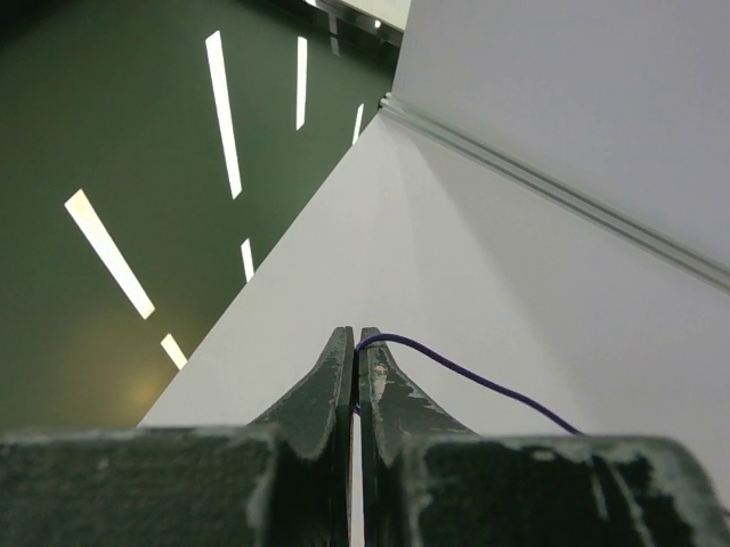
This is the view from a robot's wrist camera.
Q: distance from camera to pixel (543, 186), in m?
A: 0.901 m.
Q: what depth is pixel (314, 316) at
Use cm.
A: 76.0 cm.
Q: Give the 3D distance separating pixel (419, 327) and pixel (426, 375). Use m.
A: 0.076 m.
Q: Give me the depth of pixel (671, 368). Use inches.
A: 31.1 in.
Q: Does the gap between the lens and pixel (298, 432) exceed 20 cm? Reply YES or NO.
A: NO.
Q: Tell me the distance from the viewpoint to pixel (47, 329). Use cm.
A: 195.1 cm.
